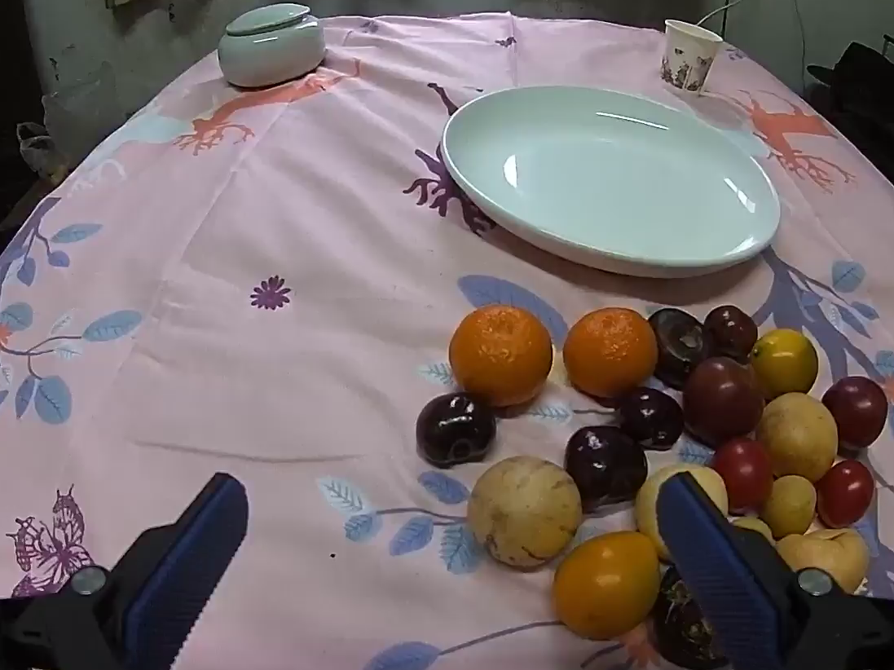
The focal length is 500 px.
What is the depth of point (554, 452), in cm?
21.3
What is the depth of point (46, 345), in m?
0.252
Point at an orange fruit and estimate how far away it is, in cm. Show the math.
Pixel: (501, 350)
Edges: (455, 330), (546, 377)
Size in pixels = √((546 − 455)² + (377 − 330)²) = 102 px
Actual size ≈ 4.5 cm
Distance = focal length × actual size / size in pixels = 500 × 4.5 / 102 = 22.1 cm
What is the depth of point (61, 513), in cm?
17.9
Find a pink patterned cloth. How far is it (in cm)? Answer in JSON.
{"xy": [244, 291], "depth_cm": 28.7}
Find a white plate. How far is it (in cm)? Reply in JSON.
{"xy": [623, 184], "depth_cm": 35.4}
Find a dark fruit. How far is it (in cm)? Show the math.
Pixel: (456, 427)
Edges: (416, 436), (495, 421)
Size in pixels = √((495 − 416)² + (436 − 421)²) = 80 px
Actual size ≈ 3.4 cm
Distance = focal length × actual size / size in pixels = 500 × 3.4 / 80 = 21.2 cm
